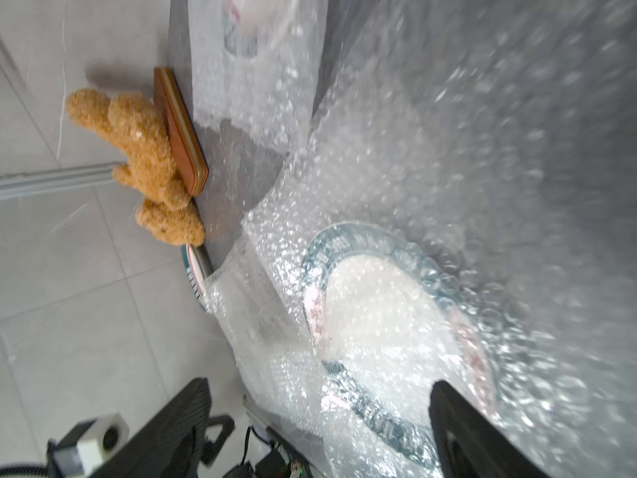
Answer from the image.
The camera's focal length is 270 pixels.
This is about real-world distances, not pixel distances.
> Please compute the straight-line distance between the spot at (380,433) and the spot at (94,190).
~0.913 m
> Tell which is farther away: the spot at (174,261) or the spot at (307,143).
the spot at (174,261)
> Work out which of the spot at (122,30) and the spot at (486,361) is closer to the camera.
the spot at (486,361)
> depth of the spot at (94,190) relative to the spot at (607,395), how much more
~0.657 m
> What's the range from the camera to the spot at (380,433)?
~0.264 m
> how far is it the spot at (607,395) to the spot at (174,261)
~0.917 m
> Give the 3D distance separating the spot at (486,361) and the spot at (122,30).
~0.637 m
